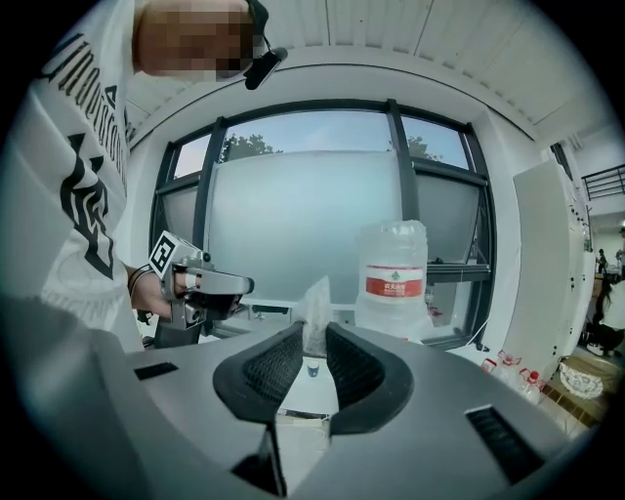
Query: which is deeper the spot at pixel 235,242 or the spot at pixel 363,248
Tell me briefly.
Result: That would be the spot at pixel 235,242.
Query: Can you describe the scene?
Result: A gripper with dark, textured fingers is in the foreground, with a pale, translucent item between them. A person in a white top with black print stands on the left, holding another gripper-like device. Behind them are a large plastic bottle and a dark-framed window, with more bottles on the right.
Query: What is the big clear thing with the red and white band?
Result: It is a large plastic bottle.
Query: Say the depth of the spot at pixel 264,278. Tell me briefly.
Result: Roughly 1.127 m.
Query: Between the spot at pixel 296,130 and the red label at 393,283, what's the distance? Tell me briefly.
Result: Roughly 1.425 m in a straight line.
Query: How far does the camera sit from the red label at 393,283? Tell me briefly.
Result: Depth: 0.437 m.
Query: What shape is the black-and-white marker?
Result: Square
